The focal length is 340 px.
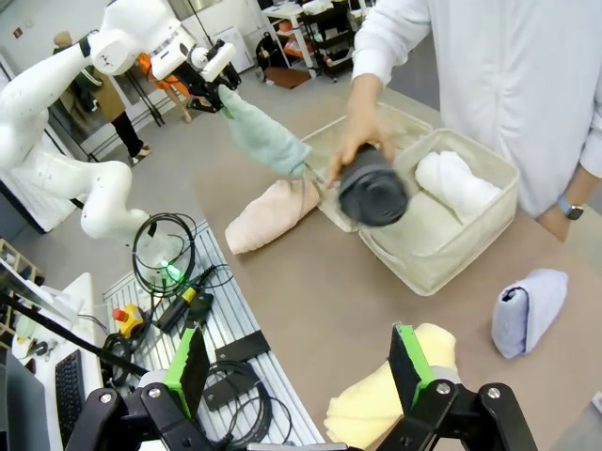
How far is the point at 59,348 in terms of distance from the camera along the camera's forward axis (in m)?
0.943

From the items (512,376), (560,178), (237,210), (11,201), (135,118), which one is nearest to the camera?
(512,376)

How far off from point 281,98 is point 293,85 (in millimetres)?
191

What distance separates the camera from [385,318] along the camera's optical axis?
0.607 metres

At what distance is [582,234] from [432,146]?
1363mm

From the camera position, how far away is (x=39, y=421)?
72.8 centimetres

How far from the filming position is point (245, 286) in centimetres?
76.1

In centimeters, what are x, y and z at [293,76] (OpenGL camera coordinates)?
(-8.6, 164.8, -333.8)

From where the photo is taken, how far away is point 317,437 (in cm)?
63.2

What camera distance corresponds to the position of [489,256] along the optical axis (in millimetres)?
601

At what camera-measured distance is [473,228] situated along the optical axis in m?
0.523

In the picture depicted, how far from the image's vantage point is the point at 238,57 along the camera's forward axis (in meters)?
3.775

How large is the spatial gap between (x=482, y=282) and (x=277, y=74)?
11.192 feet

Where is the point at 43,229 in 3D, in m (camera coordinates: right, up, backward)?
(-3.126, 0.035, -3.301)

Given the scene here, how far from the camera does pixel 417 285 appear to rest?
1.961ft

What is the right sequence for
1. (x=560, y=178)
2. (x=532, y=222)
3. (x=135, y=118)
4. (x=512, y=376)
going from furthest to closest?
(x=135, y=118) > (x=532, y=222) > (x=560, y=178) > (x=512, y=376)

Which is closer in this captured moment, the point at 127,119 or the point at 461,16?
the point at 461,16

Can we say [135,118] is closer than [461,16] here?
No

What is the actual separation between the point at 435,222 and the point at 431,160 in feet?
0.438

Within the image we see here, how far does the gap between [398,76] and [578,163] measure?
2.637m

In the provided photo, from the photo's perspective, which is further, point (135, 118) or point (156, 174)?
point (135, 118)

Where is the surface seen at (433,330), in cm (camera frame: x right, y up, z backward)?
(20.2, -14.9, -47.9)

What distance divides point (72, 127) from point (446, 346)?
4352 mm
